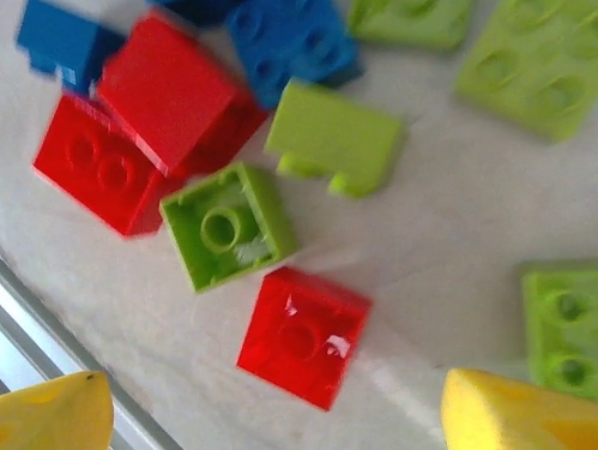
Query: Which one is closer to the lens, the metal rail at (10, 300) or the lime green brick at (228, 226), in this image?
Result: the lime green brick
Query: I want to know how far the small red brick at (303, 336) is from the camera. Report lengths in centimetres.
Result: 14.1 centimeters
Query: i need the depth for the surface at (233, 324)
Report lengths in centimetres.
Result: 17.0 centimeters
